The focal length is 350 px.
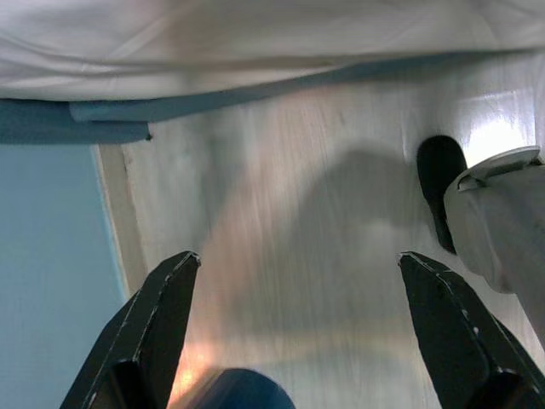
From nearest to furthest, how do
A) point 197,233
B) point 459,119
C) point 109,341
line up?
point 109,341
point 459,119
point 197,233

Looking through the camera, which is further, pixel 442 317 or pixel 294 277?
pixel 294 277

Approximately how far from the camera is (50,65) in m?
0.298

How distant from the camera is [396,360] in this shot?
63.1cm

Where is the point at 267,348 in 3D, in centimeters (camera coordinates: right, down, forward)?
(-1.6, 29.5, 70.3)

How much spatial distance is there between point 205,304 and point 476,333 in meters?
0.710

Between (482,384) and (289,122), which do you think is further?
(289,122)

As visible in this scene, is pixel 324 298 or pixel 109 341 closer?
pixel 109 341

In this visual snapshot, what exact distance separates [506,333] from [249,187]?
2.012 ft

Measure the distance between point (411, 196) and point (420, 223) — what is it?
4.9cm

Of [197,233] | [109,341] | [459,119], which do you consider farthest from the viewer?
[197,233]

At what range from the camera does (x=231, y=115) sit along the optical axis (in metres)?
0.671

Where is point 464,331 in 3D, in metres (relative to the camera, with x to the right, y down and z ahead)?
(0.041, 0.028, 0.075)

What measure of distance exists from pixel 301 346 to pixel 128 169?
0.522m

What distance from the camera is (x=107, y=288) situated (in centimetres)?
64.8

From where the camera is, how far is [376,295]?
62.8 centimetres

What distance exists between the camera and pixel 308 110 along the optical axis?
628mm

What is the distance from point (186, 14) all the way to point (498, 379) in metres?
0.264

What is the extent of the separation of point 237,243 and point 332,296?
21.4 cm

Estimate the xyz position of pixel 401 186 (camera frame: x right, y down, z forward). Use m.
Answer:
(0.216, -0.029, 0.594)

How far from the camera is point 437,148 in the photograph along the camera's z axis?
0.579 m

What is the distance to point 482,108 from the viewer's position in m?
0.544

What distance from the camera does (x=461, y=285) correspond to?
8.6 centimetres
